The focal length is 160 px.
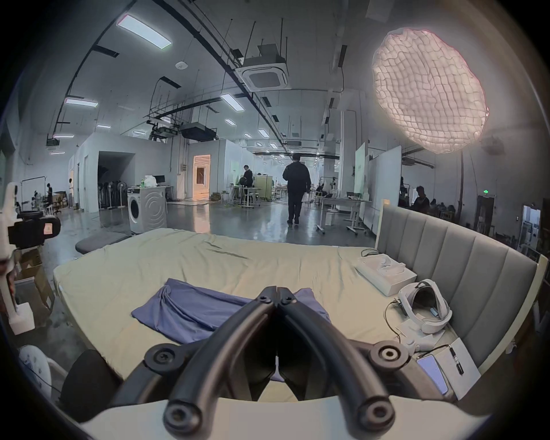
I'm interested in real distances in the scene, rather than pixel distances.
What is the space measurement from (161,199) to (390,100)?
3427 millimetres

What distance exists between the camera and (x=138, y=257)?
73.9 cm

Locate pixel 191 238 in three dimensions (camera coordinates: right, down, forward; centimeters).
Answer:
(-64.2, 14.2, 114.7)

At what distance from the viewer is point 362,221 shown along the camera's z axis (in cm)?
422.2

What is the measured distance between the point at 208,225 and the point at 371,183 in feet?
13.32

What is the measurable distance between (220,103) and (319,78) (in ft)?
13.70

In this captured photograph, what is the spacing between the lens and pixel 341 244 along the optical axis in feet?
8.57

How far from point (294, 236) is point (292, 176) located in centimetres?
139.6

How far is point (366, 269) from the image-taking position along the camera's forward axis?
72.5 cm

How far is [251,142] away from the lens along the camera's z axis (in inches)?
295.64

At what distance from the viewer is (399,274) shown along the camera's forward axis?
0.62m

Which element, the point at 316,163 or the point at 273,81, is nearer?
the point at 273,81

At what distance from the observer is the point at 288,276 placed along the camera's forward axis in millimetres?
749

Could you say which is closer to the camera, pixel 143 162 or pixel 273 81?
pixel 273 81

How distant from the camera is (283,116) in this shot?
690.0cm

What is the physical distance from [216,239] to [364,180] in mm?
3708

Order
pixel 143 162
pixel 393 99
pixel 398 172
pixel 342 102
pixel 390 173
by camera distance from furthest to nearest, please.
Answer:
pixel 143 162
pixel 342 102
pixel 390 173
pixel 398 172
pixel 393 99

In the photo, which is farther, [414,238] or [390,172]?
[390,172]

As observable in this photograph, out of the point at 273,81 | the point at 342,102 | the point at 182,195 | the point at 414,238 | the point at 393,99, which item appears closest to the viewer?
the point at 414,238

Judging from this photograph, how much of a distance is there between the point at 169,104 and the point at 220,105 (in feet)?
7.35

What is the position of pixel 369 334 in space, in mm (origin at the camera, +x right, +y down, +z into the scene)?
(302, 366, 379)

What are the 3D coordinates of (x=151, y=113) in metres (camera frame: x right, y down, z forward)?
(-4.915, -4.233, 4.296)

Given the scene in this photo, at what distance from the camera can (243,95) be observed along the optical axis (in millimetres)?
4014
